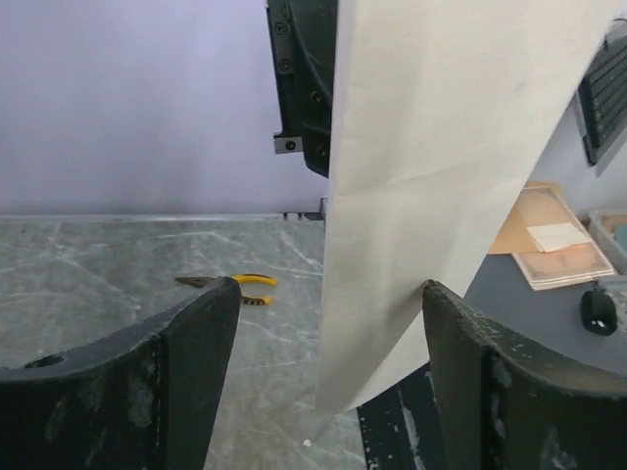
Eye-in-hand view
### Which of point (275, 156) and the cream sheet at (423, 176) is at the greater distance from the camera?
point (275, 156)

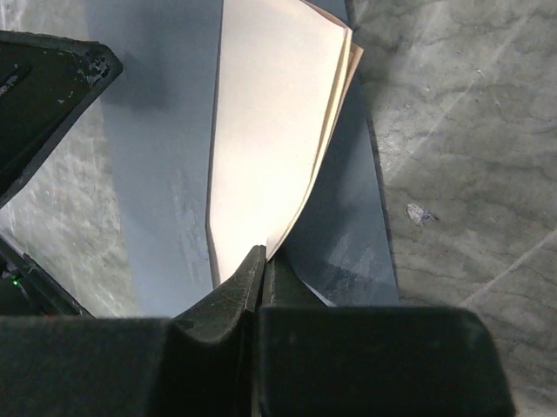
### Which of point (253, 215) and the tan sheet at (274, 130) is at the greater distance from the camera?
point (253, 215)

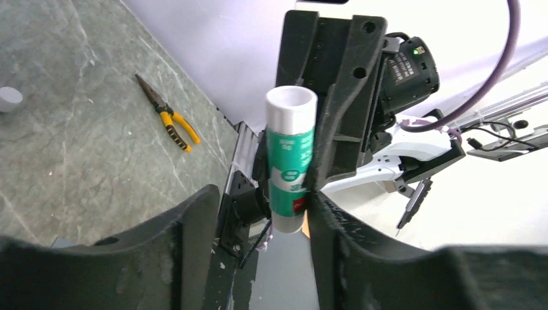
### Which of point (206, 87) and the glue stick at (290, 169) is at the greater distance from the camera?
point (206, 87)

